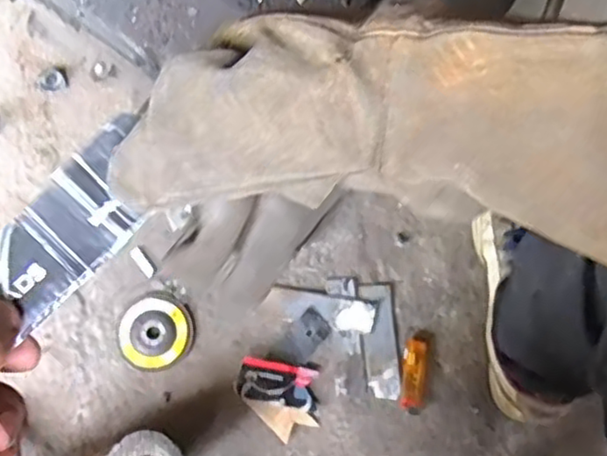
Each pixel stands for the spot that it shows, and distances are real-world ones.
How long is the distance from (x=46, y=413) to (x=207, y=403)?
0.569 ft

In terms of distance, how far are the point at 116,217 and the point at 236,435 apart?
0.509 metres

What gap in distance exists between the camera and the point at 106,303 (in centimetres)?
77.0

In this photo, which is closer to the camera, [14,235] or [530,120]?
[530,120]

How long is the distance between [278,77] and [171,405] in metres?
0.581

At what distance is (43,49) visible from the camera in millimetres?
831

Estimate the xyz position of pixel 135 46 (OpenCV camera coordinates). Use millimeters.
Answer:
(-138, -149, 552)

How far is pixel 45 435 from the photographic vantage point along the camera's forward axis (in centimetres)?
72.4

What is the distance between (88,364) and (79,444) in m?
0.084

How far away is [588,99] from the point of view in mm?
217

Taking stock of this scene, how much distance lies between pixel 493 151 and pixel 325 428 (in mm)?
569

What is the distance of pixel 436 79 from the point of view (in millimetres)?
225

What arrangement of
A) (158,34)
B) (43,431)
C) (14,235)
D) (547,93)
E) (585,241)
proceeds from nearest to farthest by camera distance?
(547,93), (585,241), (14,235), (158,34), (43,431)

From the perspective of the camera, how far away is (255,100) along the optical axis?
0.234 metres

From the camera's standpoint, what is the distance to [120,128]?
0.279m

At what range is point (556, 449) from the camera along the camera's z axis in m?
0.749

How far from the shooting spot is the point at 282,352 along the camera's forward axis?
75.9 cm

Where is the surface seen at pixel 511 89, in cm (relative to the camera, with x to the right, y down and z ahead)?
(6.8, -4.5, 22.3)

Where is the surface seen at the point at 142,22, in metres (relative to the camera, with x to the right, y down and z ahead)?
(-0.133, -0.169, 0.551)

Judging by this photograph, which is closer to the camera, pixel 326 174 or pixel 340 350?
pixel 326 174

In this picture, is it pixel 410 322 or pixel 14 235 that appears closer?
pixel 14 235

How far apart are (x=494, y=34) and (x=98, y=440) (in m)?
0.645

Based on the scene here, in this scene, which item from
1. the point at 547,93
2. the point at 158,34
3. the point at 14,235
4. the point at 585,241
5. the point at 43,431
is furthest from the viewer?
the point at 43,431
